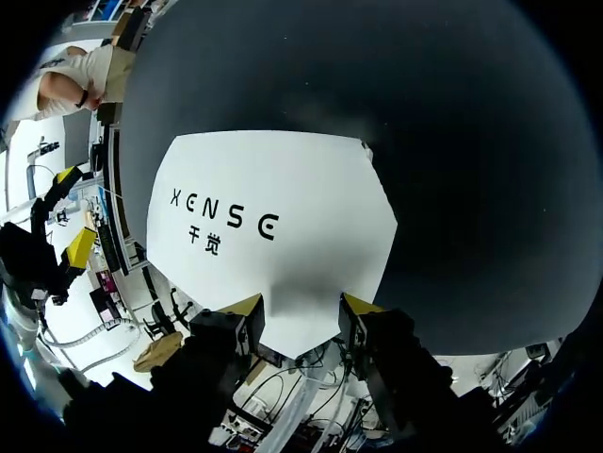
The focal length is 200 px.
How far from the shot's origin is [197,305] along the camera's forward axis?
1.894 meters

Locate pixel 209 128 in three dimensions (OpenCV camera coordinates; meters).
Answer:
(-0.111, -0.116, 0.196)

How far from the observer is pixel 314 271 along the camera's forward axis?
12.1 centimetres

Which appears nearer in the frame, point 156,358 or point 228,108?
point 228,108

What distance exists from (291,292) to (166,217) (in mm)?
156

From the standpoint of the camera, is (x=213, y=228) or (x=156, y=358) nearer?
(x=213, y=228)

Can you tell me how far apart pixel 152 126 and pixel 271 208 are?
1.139 feet

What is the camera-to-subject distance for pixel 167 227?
0.565 feet

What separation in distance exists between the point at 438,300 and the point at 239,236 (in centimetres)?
17.5

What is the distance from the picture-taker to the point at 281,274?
12.6cm

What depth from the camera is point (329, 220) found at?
11.7 centimetres

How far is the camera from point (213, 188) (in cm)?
14.9

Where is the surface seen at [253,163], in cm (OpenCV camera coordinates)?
(-3.6, -4.5, 13.5)

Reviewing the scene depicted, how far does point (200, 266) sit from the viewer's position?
152mm

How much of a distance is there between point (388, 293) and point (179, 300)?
2.778 metres

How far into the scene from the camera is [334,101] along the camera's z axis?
0.442 feet

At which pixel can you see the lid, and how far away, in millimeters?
(269, 226), 129 millimeters

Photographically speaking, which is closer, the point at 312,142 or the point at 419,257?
the point at 312,142
